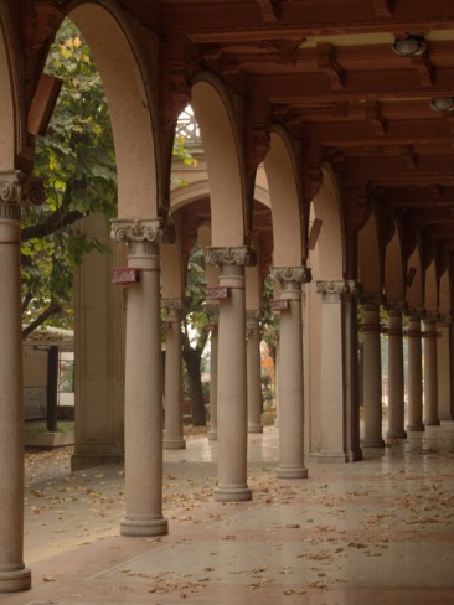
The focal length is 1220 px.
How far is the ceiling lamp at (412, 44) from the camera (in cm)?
1383.6
